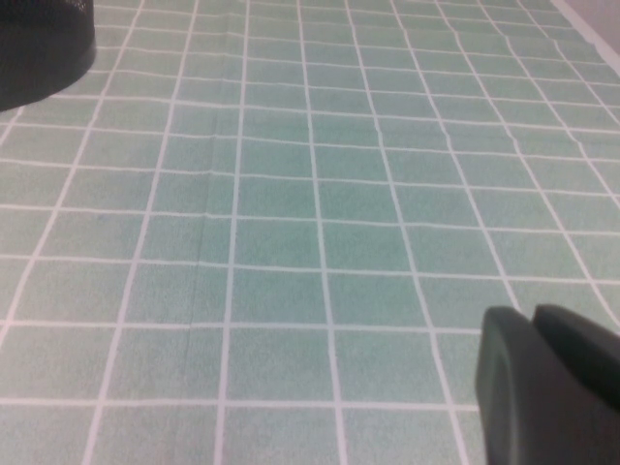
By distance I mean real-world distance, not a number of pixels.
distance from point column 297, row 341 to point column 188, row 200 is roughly 13 centimetres
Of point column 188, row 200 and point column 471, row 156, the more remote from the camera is point column 471, row 156.
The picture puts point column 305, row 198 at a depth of 39 centimetres.
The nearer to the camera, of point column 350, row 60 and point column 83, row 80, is point column 83, row 80.
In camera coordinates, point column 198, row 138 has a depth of 43 centimetres.
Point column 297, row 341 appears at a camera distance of 30 centimetres.
